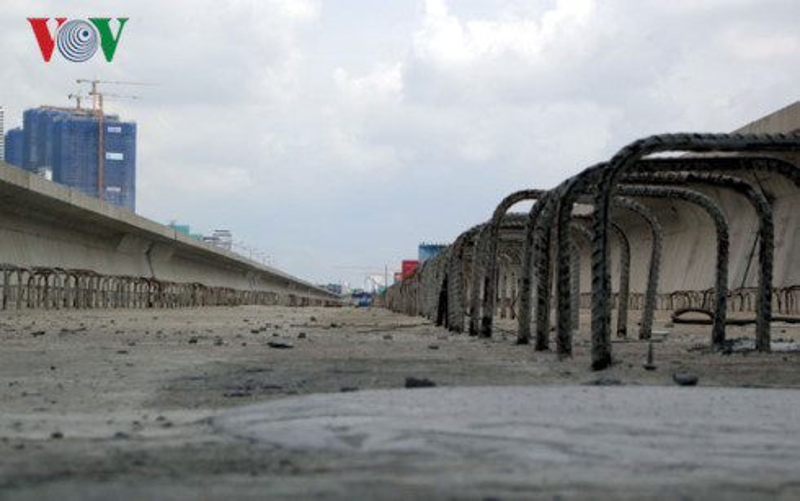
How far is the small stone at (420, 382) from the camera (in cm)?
433.2
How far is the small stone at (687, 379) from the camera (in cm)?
453.9
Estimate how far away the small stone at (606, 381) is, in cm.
448.2
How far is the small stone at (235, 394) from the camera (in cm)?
431.2
